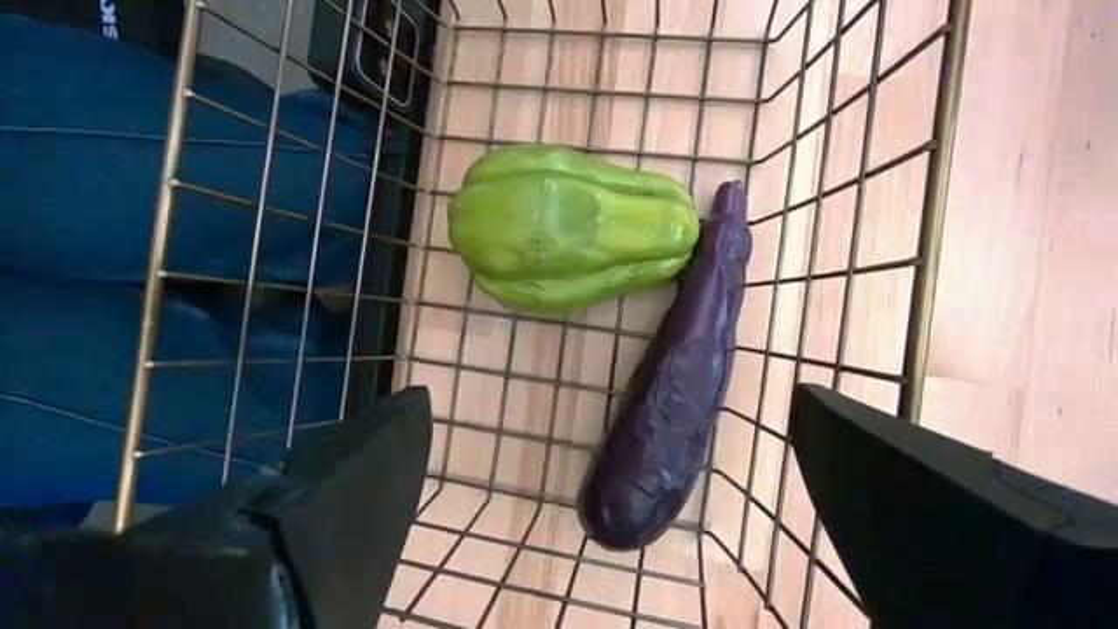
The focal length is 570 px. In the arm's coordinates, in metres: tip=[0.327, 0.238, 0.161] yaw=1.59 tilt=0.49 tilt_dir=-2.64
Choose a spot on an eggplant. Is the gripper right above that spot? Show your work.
Eggplant: at (673, 400)
Going straight down, the gripper lands at: (655, 381)
Offset right in the image ≈ 0.007 m
Offset up in the image ≈ -0.007 m
Image right, in the arm's axes = (cos(yaw), sin(yaw)) = (cos(1.59), sin(1.59)) = (-0.019, 1.000)
Image up, in the arm's axes = (-sin(yaw), cos(yaw)) = (-1.000, -0.019)
Move = offset right · image right + offset up · image up = 0.007 · (-0.019, 1.000) + (-0.007) · (-1.000, -0.019) = (0.007, 0.007) m
New position = tip + move = (0.327, 0.238) + (0.007, 0.007) = (0.334, 0.245) m
Distance to move = √(0.007² + 0.007²) = 0.010 m
Lined up (within 0.02 m)? 0.010 < 0.02, so yes
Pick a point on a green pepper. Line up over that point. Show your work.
Green pepper: at (568, 229)
Going straight down, the gripper lands at: (655, 381)
Offset right in the image ≈ -0.032 m
Offset up in the image ≈ 0.060 m
Image right, in the arm's axes = (cos(yaw), sin(yaw)) = (cos(1.59), sin(1.59)) = (-0.019, 1.000)
Image up, in the arm's axes = (-sin(yaw), cos(yaw)) = (-1.000, -0.019)
Move = offset right · image right + offset up · image up = -0.032 · (-0.019, 1.000) + 0.060 · (-1.000, -0.019) = (-0.059, -0.033) m
New position = tip + move = (0.327, 0.238) + (-0.059, -0.033) = (0.268, 0.205) m
Distance to move = √((-0.059)² + (-0.033)²) = 0.068 m
Lined up before the move (within 0.02 m)? 0.068 ≥ 0.02, so no
